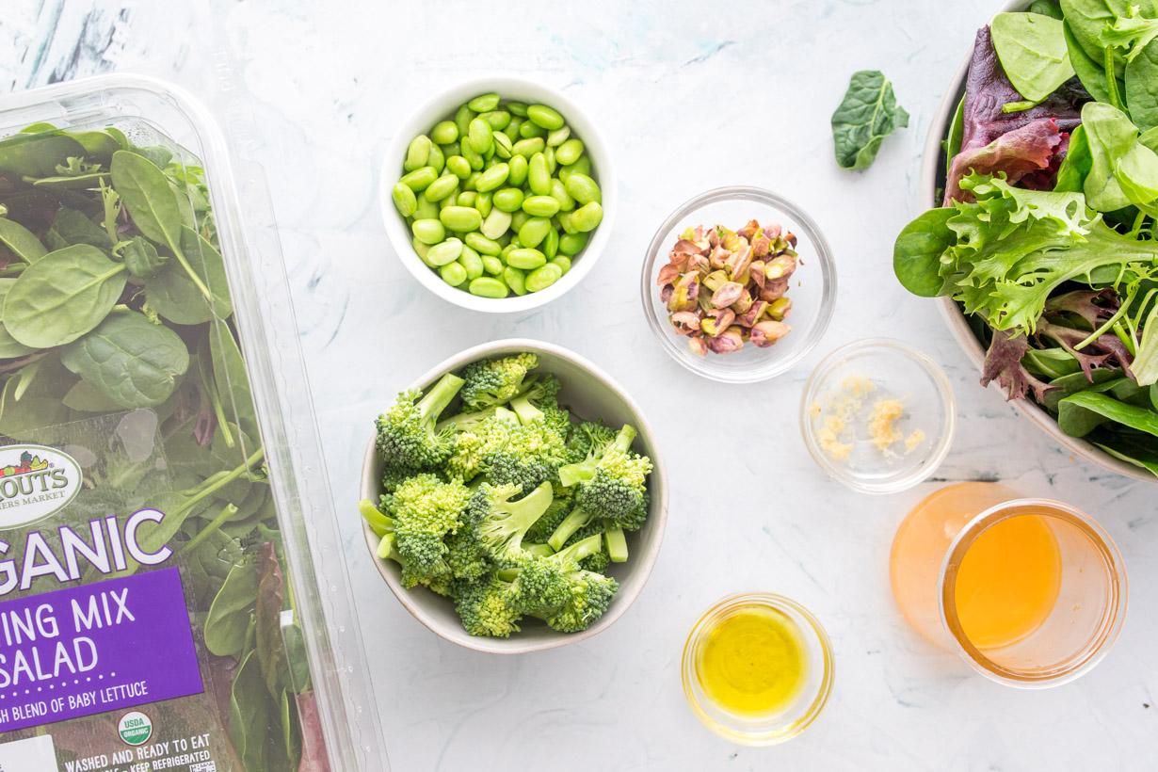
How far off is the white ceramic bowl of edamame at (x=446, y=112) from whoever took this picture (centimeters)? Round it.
Approximately 52 cm

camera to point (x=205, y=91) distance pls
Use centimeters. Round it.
Approximately 49 cm

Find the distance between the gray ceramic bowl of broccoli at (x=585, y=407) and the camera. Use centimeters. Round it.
Approximately 52 cm

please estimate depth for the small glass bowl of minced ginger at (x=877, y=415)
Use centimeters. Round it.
Approximately 54 cm

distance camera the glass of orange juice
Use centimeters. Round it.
Approximately 52 cm

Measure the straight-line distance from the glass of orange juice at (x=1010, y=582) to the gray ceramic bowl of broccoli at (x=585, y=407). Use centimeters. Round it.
Approximately 19 cm

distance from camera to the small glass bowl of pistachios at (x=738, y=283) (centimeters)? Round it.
Approximately 52 cm

